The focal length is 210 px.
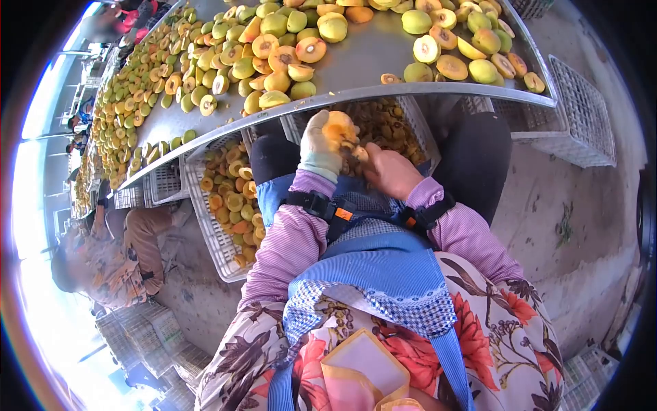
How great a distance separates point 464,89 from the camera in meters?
0.260

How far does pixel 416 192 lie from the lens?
0.286 m

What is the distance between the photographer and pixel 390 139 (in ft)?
1.897

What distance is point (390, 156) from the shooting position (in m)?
0.308

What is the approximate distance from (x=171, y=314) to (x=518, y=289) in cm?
221.0

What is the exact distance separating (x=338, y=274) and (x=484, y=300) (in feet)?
0.531

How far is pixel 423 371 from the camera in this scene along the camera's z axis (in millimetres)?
119

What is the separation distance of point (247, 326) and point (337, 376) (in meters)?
0.127

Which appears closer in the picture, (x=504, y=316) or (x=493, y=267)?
(x=504, y=316)

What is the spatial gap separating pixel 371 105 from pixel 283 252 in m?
0.548

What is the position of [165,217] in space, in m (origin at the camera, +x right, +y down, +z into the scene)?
(-0.925, 0.002, 0.888)

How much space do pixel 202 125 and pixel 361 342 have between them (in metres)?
0.638

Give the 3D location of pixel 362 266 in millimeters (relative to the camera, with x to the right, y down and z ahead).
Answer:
(31, 51, 216)

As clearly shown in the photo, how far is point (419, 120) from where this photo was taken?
45.1cm

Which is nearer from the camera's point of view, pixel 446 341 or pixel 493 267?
pixel 446 341

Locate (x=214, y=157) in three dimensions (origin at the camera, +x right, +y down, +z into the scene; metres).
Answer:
(-0.477, -0.241, 0.725)

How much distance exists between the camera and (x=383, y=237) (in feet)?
1.030

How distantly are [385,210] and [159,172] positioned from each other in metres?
1.199

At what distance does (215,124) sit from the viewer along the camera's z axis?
1.550ft

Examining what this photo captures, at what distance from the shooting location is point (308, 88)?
0.365m
